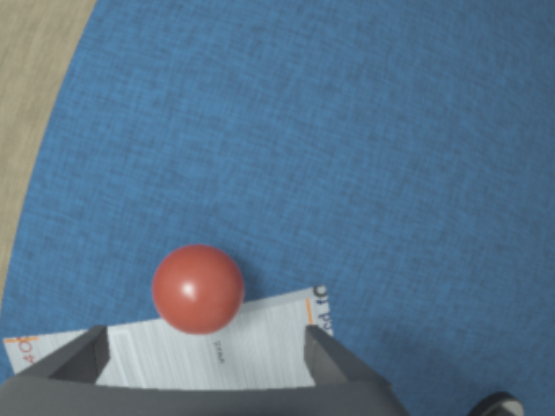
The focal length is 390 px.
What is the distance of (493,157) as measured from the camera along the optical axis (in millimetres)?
342

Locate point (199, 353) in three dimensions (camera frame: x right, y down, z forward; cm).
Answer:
(-6.3, 12.4, 30.7)

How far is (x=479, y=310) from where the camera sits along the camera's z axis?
13.78 inches

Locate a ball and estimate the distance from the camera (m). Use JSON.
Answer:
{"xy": [198, 289], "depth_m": 0.238}

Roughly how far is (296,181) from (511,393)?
1.213ft

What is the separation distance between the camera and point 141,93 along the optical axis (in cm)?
28.6

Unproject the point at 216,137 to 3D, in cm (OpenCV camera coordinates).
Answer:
(-4.8, -5.6, 29.8)

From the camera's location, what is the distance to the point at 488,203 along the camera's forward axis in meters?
0.343

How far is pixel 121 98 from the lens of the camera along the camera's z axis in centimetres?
28.4

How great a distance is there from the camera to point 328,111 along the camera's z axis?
0.312 m

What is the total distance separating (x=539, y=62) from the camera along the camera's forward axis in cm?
34.8

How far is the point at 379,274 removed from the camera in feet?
1.076
